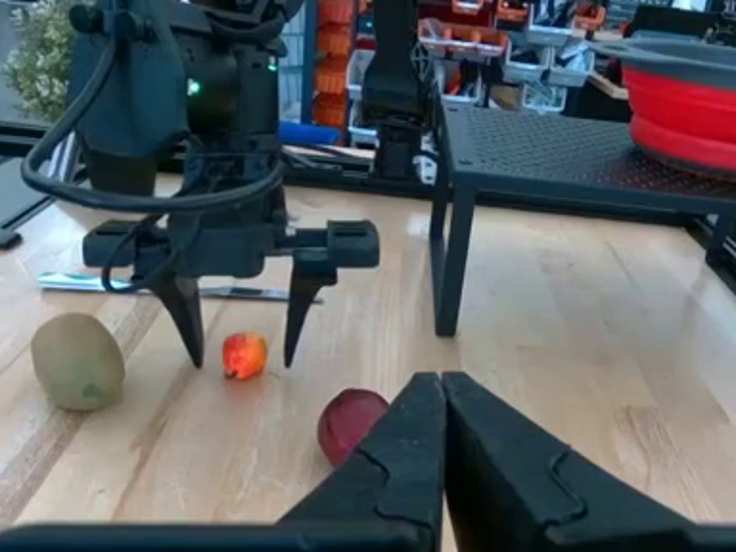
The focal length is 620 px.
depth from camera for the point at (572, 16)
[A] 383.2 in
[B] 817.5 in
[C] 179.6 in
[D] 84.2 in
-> [D]
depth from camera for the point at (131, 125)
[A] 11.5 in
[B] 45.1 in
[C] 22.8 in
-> [A]
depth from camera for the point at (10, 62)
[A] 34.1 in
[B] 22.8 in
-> [B]
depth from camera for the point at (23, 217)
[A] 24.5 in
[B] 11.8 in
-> [A]
